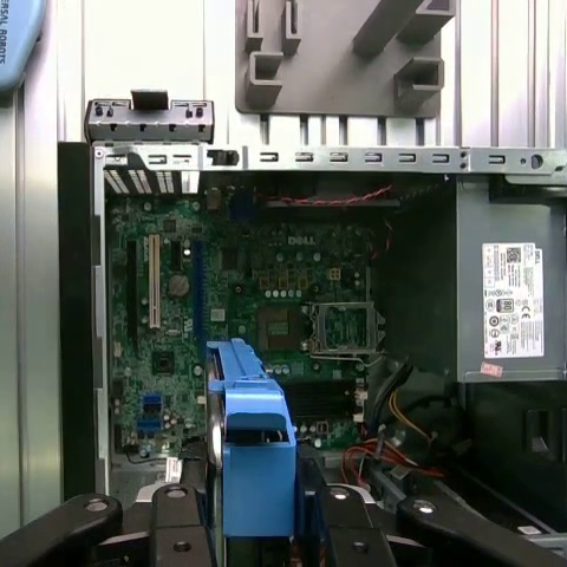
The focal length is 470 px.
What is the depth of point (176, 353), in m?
0.441
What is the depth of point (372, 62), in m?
0.461
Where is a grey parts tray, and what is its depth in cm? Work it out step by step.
Location: (362, 58)
Edge pixels: (236, 59), (441, 59)
Apparent size = 441 - 236 = 205 px
True size ≈ 18.9 cm
Depth = focal length × true size / apparent size = 470 × 18.9 / 205 = 43.3 cm
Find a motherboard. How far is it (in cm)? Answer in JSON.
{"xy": [204, 271], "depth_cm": 44.1}
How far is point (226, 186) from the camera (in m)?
0.385
